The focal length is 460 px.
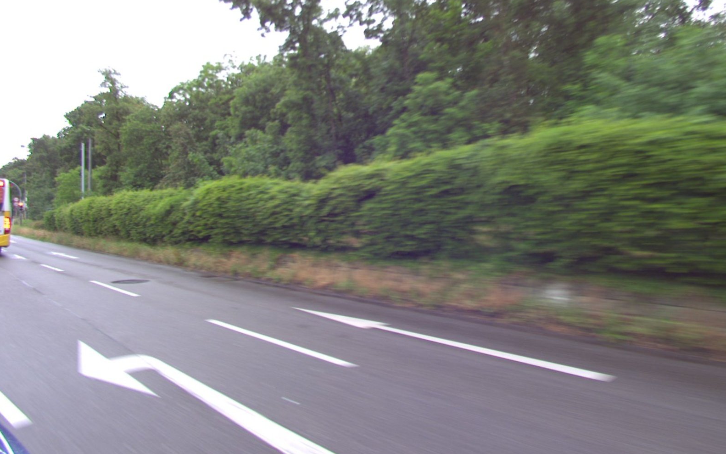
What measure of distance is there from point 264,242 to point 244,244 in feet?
2.40

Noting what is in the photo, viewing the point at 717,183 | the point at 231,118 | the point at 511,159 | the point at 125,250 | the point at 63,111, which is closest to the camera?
the point at 717,183

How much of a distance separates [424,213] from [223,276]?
6.59 meters

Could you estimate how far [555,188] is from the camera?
21.3ft

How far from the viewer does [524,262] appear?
23.6 feet

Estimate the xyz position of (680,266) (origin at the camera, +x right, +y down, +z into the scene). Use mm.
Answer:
(4061, 490, 5857)

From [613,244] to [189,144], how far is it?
27459mm

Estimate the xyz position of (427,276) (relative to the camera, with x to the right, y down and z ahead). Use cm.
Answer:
(114, 85, 818)

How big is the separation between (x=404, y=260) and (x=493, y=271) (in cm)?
192

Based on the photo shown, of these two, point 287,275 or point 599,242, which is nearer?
point 599,242

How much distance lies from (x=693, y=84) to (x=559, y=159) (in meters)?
6.91

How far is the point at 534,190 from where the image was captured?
712 centimetres

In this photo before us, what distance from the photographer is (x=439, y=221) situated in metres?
8.08

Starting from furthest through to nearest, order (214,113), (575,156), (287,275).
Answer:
(214,113) > (287,275) > (575,156)

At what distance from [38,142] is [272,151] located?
72.9 metres

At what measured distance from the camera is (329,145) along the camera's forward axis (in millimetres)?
26520

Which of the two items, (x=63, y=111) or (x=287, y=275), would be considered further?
(x=63, y=111)

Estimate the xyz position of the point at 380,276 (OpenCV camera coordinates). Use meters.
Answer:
(0.35, 0.93, 9.03)

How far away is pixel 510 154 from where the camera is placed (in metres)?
7.06

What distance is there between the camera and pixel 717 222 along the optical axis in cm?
515

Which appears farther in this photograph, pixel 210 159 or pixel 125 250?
pixel 210 159

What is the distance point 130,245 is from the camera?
60.6 feet

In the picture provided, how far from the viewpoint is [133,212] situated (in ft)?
61.3
